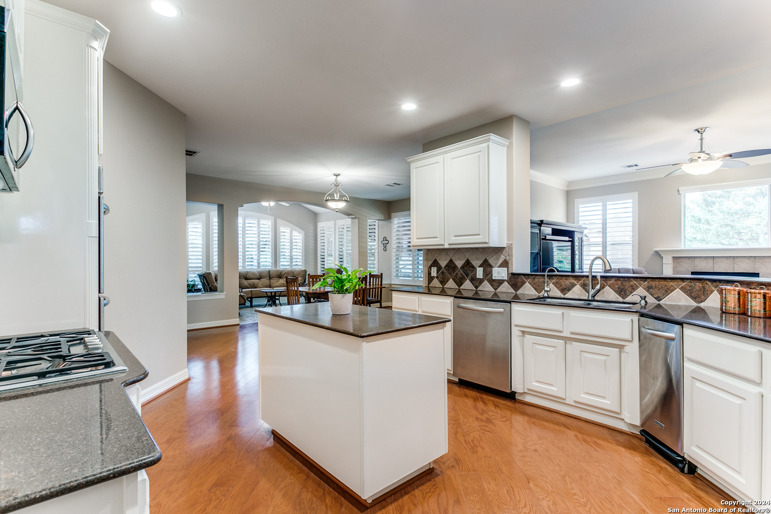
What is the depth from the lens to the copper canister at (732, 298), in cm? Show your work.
Edges: (736, 283), (736, 313)
Real span across the line of sight ≈ 18.1 cm
Span in the image = 313 - 283 = 30 px
Focal length ≈ 360 px
Depth = focal length · real span / span in the image = 360 · 18.1 / 30 = 217.2 cm
